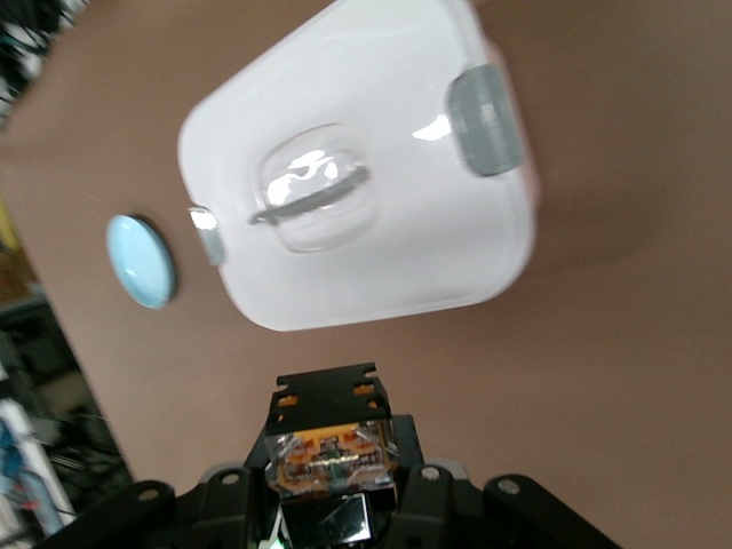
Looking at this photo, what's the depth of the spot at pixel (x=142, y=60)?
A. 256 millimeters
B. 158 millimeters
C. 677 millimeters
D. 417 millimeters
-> C. 677 millimeters
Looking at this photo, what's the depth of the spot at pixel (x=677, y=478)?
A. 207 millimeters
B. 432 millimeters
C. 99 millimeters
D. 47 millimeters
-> B. 432 millimeters
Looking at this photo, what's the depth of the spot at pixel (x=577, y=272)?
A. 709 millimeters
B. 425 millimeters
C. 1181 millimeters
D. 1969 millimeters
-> B. 425 millimeters
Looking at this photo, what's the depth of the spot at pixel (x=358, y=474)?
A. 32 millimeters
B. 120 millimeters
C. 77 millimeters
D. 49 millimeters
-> B. 120 millimeters
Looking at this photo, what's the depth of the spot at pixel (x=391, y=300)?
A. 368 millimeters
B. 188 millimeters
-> A. 368 millimeters
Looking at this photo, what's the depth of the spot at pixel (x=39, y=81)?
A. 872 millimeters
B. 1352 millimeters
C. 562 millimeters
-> A. 872 millimeters
